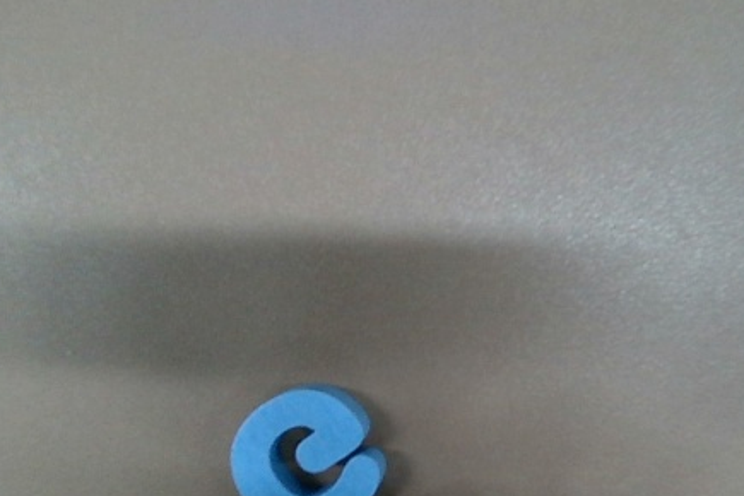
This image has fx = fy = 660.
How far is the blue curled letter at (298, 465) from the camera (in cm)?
14.6
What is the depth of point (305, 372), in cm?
14.8
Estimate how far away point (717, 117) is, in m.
0.141
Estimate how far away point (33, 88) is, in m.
0.146
